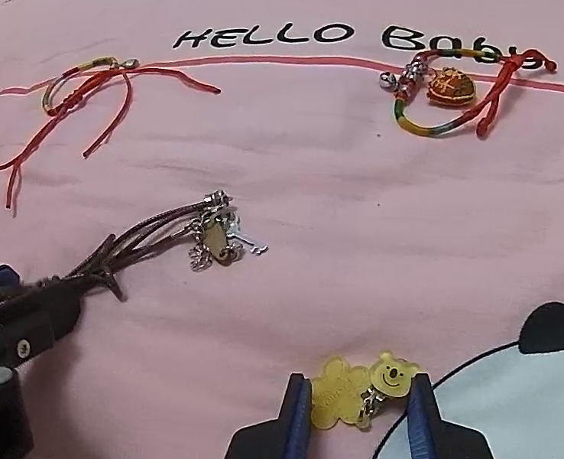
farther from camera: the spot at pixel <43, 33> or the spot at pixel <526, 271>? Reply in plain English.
My answer is the spot at pixel <43, 33>.
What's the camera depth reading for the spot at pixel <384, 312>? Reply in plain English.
I'd estimate 5.0 in.
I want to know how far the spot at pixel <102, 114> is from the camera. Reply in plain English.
Looks like 8.6 in.
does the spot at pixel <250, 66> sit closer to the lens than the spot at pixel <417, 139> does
nope
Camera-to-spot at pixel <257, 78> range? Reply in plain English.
It's 8.4 in away.
